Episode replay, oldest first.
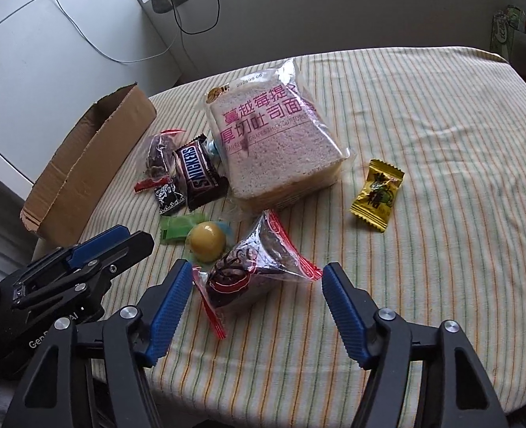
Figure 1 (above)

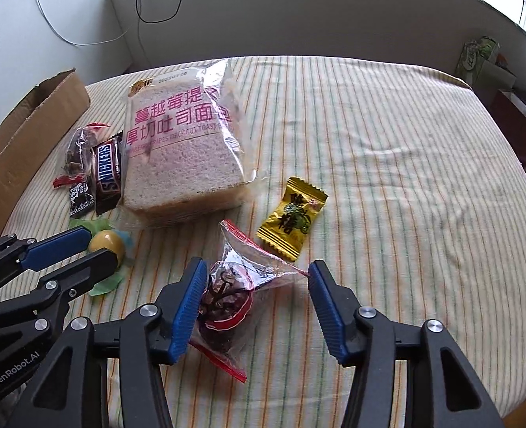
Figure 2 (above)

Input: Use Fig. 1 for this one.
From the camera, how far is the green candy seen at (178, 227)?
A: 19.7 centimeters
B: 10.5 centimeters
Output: A
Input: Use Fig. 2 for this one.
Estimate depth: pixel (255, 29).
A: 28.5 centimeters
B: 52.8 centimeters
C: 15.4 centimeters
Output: B
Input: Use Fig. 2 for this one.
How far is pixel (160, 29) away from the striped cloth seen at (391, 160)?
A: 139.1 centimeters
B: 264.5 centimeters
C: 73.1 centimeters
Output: C
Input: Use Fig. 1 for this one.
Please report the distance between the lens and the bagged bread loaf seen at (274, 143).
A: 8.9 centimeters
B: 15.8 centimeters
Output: B
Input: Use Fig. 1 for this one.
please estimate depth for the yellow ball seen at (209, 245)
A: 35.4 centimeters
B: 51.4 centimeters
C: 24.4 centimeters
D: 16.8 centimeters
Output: D
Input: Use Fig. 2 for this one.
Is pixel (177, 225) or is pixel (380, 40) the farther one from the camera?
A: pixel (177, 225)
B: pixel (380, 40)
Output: B
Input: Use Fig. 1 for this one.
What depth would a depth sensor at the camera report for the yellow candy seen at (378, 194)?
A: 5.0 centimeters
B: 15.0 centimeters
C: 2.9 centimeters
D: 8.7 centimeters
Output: B
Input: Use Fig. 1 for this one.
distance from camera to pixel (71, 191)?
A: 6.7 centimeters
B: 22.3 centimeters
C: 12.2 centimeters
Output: B
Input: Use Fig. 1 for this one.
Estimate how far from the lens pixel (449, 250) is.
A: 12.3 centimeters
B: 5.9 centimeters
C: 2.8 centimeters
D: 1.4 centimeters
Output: A
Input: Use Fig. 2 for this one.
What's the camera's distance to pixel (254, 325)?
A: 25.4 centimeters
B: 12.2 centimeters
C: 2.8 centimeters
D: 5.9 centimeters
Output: B
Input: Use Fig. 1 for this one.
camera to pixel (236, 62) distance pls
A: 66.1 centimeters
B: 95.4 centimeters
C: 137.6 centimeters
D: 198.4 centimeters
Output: A
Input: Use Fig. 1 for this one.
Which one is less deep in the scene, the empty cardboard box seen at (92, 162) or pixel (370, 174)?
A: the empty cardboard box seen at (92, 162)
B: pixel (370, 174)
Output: B
